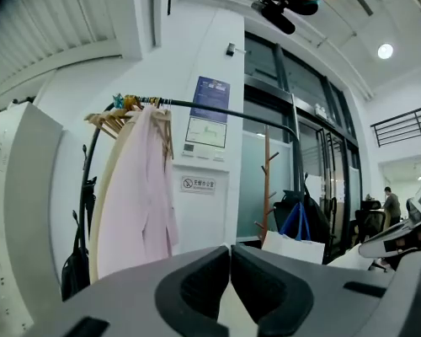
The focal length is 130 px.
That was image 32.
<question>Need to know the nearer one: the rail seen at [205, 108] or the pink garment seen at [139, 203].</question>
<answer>the pink garment</answer>
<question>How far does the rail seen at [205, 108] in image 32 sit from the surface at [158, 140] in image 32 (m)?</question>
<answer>0.31 m</answer>
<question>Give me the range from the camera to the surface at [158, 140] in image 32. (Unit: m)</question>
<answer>0.41 m</answer>
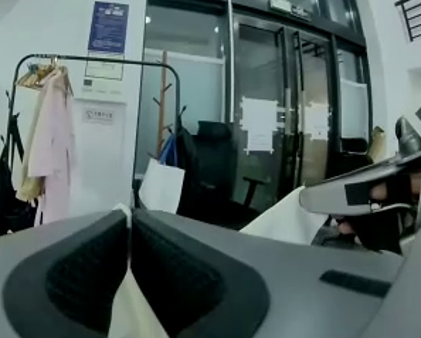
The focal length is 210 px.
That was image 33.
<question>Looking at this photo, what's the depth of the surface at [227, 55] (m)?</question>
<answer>2.11 m</answer>
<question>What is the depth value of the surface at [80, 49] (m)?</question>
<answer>1.24 m</answer>
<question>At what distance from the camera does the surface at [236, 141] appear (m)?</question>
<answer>2.28 m</answer>
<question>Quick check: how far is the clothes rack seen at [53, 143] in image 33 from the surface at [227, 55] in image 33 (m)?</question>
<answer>1.91 m</answer>
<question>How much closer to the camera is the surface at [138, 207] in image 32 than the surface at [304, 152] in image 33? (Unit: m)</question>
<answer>2.47 m</answer>
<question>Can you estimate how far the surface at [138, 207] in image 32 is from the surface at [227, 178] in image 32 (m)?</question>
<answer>0.77 m</answer>
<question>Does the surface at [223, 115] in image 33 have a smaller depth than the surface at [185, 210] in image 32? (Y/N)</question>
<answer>N</answer>
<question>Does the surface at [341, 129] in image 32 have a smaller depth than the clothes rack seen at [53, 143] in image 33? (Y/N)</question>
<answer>N</answer>
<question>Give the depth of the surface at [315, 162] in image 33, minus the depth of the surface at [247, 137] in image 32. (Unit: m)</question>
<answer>1.39 m</answer>
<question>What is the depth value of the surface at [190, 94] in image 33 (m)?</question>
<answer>2.07 m</answer>
